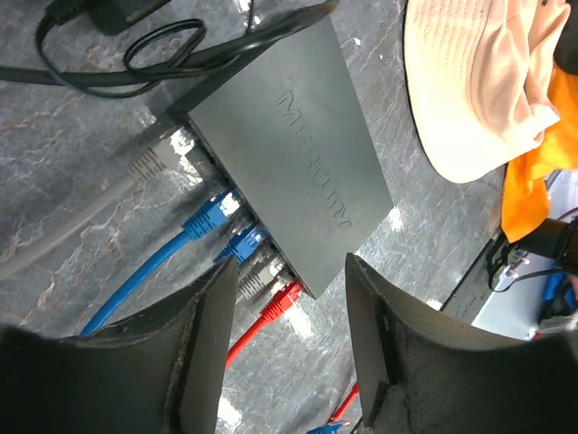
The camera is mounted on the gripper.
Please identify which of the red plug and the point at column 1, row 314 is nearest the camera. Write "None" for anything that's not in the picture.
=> The point at column 1, row 314
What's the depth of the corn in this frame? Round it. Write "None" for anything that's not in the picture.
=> None
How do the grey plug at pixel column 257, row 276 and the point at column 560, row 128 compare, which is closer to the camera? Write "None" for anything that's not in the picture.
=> The grey plug at pixel column 257, row 276
